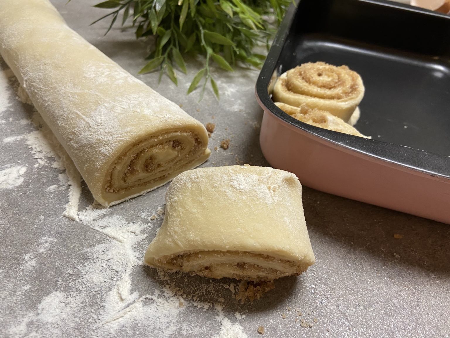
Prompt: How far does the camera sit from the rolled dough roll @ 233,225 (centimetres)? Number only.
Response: 20.6

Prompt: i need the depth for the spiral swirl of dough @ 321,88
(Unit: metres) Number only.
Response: 0.302

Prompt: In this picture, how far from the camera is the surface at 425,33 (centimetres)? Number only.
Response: 36.0

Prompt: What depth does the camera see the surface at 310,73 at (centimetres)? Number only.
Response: 30.8

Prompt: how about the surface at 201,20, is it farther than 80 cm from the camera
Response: no

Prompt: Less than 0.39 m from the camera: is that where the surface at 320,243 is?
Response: yes

